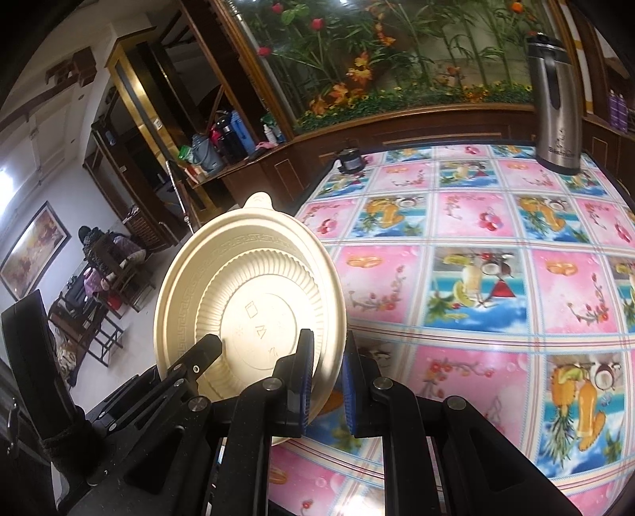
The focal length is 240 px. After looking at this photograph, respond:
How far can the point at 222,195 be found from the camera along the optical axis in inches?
79.13

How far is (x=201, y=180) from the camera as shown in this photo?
170.8 cm

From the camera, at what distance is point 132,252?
95.94 inches

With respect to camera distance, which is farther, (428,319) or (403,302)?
(403,302)

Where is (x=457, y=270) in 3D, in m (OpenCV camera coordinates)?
(0.166, -0.004, 0.274)

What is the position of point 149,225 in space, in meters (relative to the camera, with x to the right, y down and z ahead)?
(-2.704, -0.736, 3.015)

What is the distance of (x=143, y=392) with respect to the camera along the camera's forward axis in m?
0.131

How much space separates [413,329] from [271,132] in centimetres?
154.2

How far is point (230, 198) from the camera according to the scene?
205.7cm

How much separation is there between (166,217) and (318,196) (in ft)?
11.704

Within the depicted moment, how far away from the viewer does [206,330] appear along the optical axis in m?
0.175

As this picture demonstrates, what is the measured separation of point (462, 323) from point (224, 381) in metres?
0.234

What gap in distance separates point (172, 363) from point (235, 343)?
2.07 inches

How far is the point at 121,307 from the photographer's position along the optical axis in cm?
261.8

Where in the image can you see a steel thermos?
(556, 103)

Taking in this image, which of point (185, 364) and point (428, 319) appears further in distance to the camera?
point (428, 319)

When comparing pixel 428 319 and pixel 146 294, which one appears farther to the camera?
pixel 146 294

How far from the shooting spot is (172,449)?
5.0 centimetres
